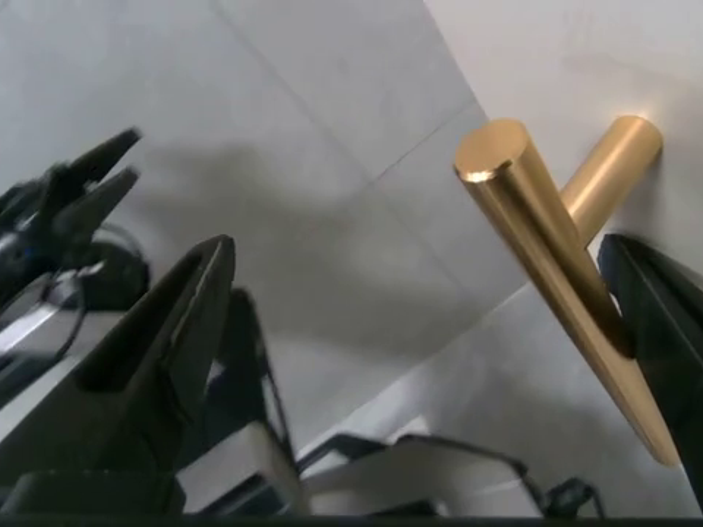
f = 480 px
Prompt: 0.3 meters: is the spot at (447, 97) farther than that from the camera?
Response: Yep.

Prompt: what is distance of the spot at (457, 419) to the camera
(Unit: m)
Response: 0.829 meters.

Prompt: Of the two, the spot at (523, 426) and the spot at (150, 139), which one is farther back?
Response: The spot at (523, 426).

